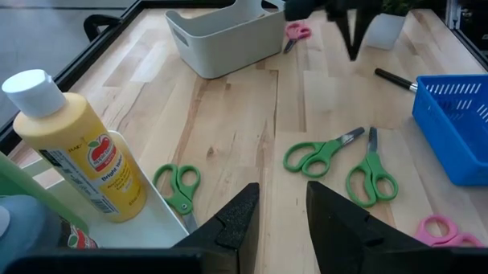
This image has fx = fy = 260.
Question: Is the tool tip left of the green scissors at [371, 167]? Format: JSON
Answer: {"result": true}

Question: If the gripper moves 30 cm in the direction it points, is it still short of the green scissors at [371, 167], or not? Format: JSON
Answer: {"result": false}

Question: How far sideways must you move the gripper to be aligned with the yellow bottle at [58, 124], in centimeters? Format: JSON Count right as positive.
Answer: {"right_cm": -15.1}

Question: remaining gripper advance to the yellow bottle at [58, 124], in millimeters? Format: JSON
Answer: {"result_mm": 77}

